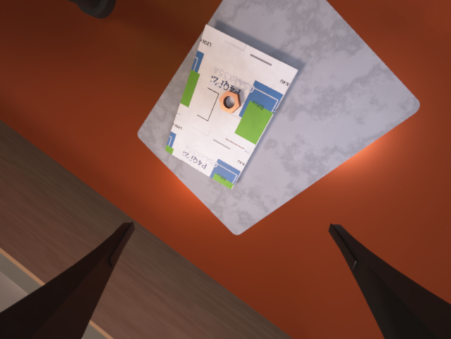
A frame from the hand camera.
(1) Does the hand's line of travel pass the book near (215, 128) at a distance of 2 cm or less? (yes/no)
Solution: no
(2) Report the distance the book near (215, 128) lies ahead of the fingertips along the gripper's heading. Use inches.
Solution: about 11.5 in
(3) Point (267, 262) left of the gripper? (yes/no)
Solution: no
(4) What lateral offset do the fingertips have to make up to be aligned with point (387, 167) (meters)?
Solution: 0.266 m to the right
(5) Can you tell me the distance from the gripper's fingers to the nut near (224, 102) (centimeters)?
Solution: about 28.1 cm
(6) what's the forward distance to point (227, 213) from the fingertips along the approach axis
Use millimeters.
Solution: about 295 mm
